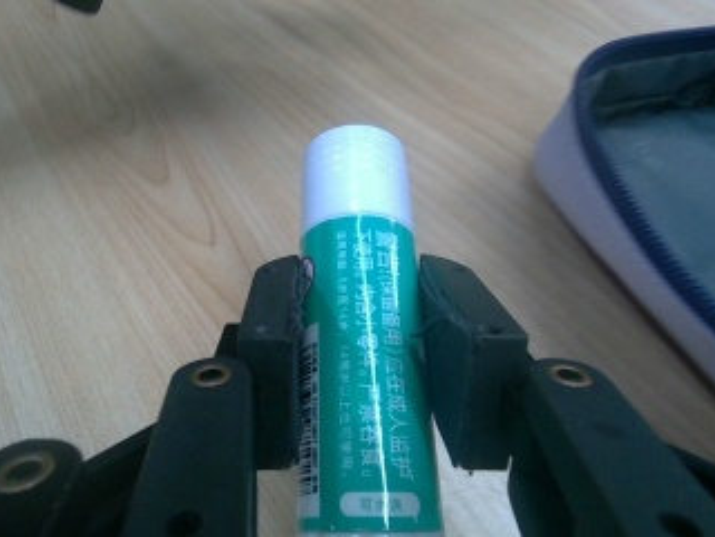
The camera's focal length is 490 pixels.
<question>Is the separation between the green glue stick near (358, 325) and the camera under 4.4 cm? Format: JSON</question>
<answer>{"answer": false}</answer>
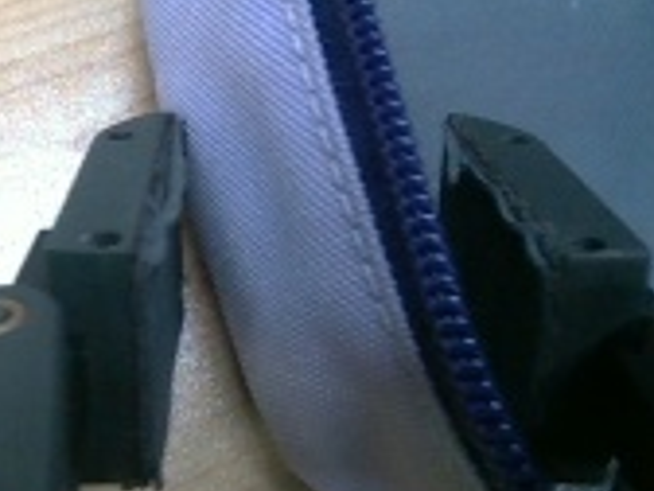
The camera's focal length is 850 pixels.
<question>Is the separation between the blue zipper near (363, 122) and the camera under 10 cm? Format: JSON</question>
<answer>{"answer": true}</answer>
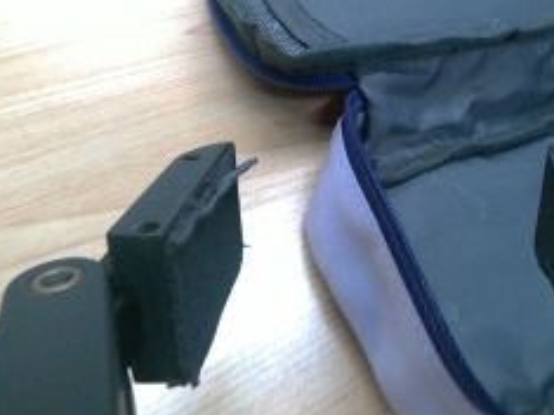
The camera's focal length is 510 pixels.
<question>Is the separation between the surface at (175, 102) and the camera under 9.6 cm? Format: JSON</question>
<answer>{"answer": false}</answer>
